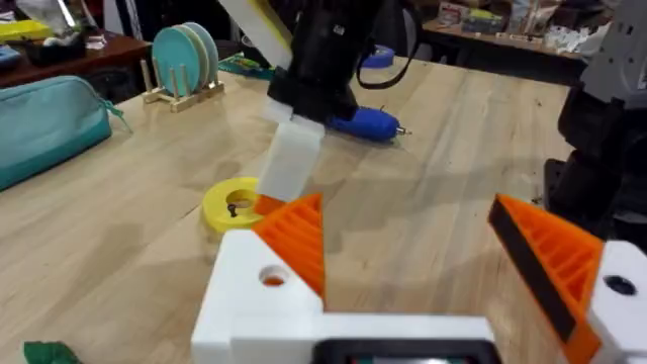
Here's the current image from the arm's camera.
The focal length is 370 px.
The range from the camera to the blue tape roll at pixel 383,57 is 86.2cm.
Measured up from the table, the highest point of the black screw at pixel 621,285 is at 17.2cm.
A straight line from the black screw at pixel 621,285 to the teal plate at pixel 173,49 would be 68.5cm long.
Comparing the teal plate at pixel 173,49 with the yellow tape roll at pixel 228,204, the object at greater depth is the teal plate.
